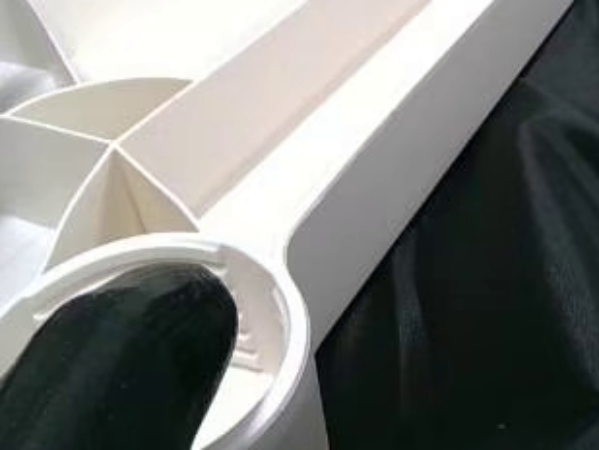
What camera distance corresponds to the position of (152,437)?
7.6cm

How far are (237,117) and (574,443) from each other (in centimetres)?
10.3

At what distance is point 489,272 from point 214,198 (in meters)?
0.062

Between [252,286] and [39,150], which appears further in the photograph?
[39,150]

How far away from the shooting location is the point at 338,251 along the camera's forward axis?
145mm

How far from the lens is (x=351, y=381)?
146mm

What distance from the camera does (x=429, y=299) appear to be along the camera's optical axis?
15.8cm

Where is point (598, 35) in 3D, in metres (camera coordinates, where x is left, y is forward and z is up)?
(-0.093, 0.234, 0.059)

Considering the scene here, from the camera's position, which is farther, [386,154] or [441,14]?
[441,14]

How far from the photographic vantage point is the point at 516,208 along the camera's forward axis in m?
0.171

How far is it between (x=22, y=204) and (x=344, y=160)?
0.089 m

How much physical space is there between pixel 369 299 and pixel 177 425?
8.6cm

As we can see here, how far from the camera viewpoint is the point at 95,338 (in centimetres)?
7.6

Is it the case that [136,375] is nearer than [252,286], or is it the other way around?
[136,375]

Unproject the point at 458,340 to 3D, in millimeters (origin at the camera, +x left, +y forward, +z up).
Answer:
(-31, 148, -22)

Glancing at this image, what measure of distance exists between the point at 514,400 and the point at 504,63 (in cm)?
9.7

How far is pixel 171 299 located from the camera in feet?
0.293

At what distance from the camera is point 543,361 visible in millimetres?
138

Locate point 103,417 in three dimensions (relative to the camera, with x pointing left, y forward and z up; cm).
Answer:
(1.6, 7.0, -1.6)

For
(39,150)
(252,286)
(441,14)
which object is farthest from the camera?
(441,14)

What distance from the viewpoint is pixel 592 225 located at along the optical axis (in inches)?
6.33

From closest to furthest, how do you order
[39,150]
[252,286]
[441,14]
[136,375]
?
[136,375] → [252,286] → [39,150] → [441,14]

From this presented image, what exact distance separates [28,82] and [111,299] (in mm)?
186
